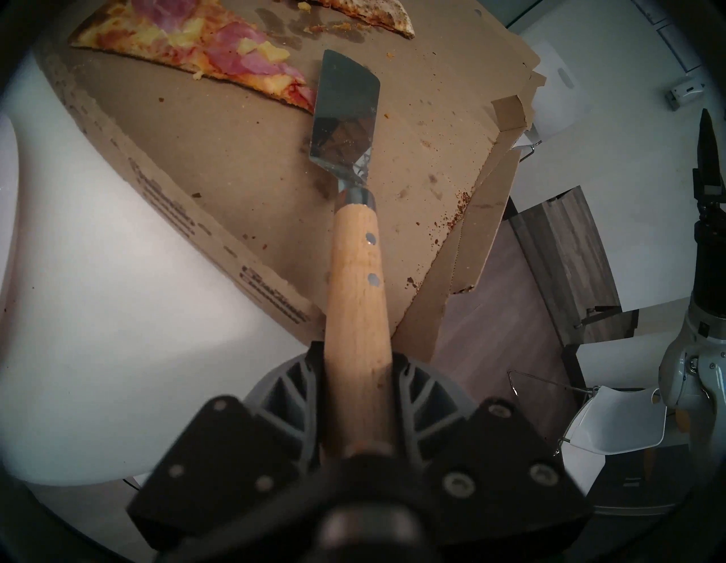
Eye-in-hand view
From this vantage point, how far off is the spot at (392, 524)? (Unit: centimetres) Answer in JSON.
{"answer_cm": 4.3}

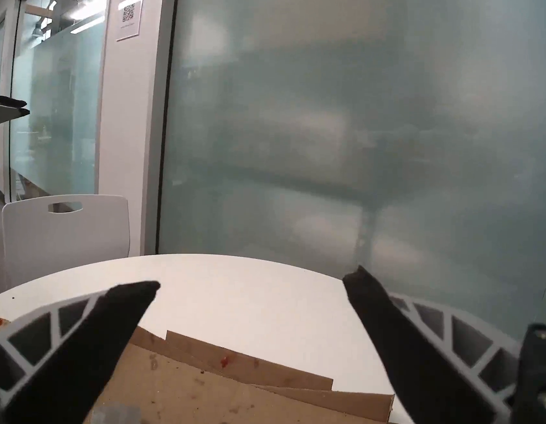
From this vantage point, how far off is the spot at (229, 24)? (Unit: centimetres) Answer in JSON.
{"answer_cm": 107.6}

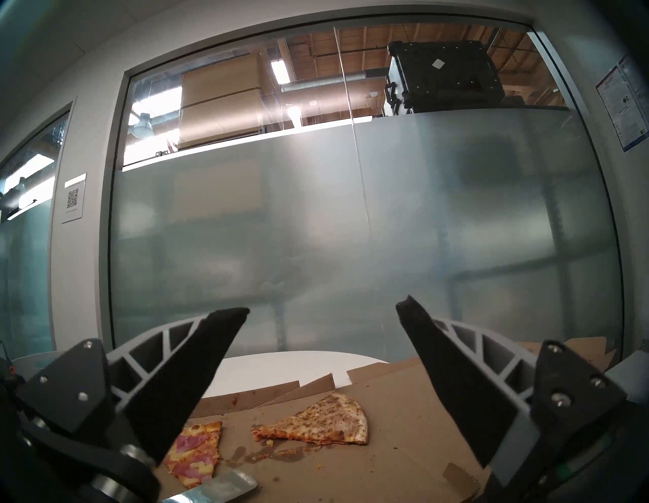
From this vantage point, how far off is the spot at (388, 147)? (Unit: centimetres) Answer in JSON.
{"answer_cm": 111.4}

